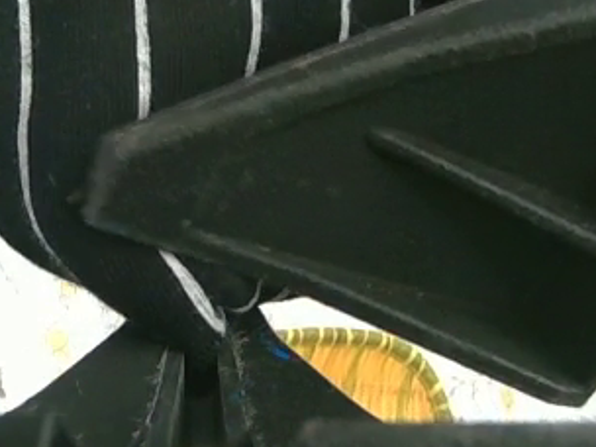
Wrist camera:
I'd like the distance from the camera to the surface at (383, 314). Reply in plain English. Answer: Looking through the camera, the surface at (383, 314) is about 11.3 centimetres away.
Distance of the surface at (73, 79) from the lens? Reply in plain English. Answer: In this image, the depth of the surface at (73, 79) is roughly 9.8 centimetres.
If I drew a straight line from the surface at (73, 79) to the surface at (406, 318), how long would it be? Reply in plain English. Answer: Taking depth into account, the surface at (73, 79) and the surface at (406, 318) are 5.8 centimetres apart.
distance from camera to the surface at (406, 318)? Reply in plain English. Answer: Relative to the camera, the surface at (406, 318) sits at a depth of 11.4 centimetres.
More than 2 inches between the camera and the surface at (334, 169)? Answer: yes
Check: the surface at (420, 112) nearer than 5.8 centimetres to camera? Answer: no
